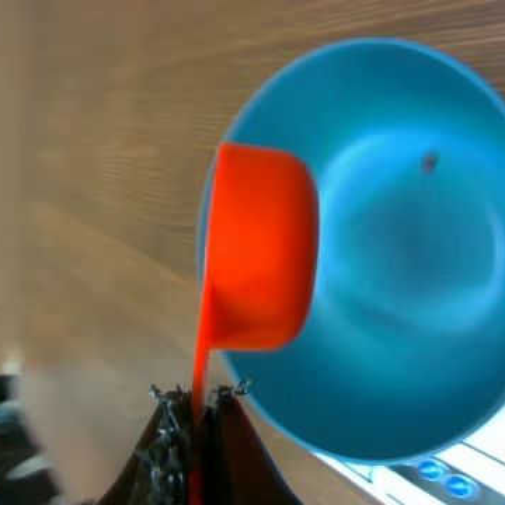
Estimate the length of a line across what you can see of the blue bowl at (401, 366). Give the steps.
Physical span ≈ 15.1 cm
Opposite edges: (390, 462), (393, 40)
Span in pixels = √((393 - 390)² + (462 - 40)²) = 422 px
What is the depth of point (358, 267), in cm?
24.5
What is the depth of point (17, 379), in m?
0.916
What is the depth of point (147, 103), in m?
0.513
